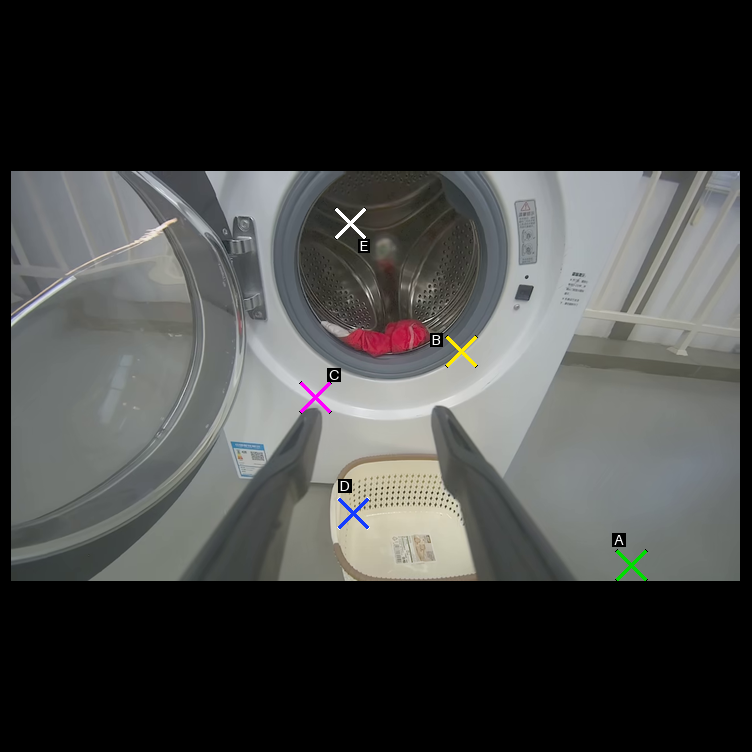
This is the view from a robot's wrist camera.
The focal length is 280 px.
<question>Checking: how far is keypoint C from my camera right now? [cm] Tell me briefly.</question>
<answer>About 50.6 centimetres.</answer>
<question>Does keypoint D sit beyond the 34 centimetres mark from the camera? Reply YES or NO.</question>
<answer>YES</answer>
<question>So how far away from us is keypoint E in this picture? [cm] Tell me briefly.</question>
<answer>Maybe 64.7 centimetres.</answer>
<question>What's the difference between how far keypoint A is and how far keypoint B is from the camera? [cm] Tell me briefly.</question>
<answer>By about 7.7 centimetres.</answer>
